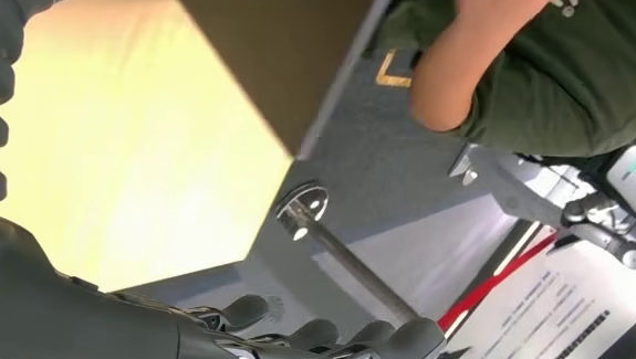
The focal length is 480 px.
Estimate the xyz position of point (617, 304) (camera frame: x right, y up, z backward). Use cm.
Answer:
(360.1, -150.0, -552.9)

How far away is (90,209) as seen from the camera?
48.1 centimetres

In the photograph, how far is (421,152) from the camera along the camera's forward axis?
9.727 feet

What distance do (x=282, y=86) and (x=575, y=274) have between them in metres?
6.548

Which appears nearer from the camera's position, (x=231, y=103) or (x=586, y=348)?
(x=231, y=103)

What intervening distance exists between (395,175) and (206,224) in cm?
236.0

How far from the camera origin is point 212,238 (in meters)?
0.652

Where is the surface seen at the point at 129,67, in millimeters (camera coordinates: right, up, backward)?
(-164, 97, -424)

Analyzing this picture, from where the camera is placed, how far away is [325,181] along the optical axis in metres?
2.405

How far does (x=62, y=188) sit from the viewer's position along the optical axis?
1.461 feet

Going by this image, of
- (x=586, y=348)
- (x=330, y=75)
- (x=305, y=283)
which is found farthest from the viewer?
(x=586, y=348)

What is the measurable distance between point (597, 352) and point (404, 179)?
4.385 m

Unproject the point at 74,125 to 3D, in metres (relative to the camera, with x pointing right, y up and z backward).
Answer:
(-0.211, 0.047, -0.419)

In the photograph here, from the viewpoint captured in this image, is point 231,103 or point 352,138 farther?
point 352,138

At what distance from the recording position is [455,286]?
582.6 cm

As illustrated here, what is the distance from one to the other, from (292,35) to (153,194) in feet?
1.115

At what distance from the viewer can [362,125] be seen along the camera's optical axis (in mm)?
2334

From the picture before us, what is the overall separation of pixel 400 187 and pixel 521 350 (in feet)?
14.102

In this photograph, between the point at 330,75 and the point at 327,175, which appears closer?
the point at 330,75

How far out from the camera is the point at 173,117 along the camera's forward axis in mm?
487

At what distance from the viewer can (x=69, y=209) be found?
46.3cm

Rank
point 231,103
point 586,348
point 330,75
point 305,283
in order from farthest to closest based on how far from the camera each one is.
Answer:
1. point 586,348
2. point 305,283
3. point 231,103
4. point 330,75

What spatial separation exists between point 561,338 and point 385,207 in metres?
4.219
